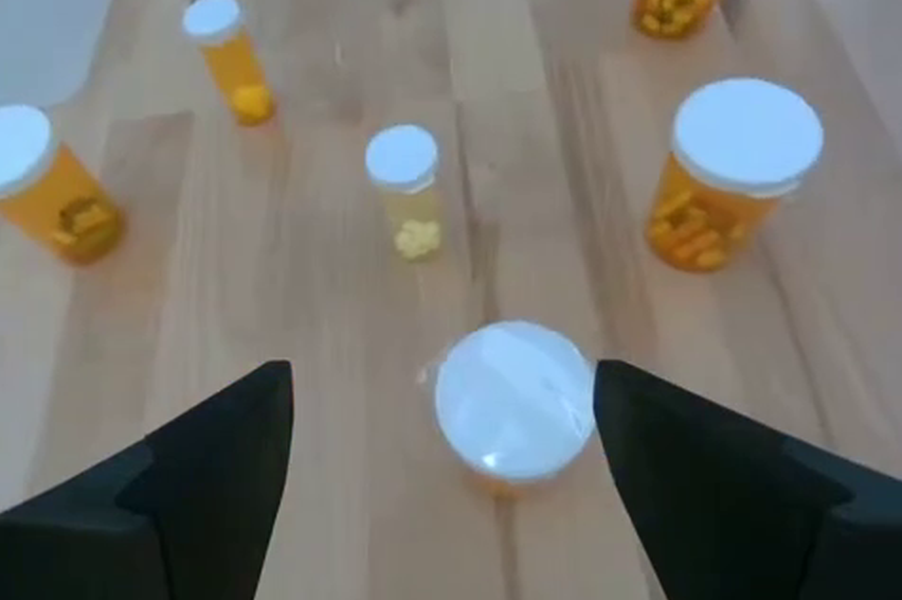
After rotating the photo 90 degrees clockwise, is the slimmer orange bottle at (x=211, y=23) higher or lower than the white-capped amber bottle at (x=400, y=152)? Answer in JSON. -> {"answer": "higher"}
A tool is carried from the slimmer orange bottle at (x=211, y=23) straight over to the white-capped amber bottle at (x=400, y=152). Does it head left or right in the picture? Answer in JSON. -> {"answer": "right"}
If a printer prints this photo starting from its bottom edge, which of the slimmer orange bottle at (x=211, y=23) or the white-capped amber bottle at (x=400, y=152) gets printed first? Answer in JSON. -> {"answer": "the white-capped amber bottle"}
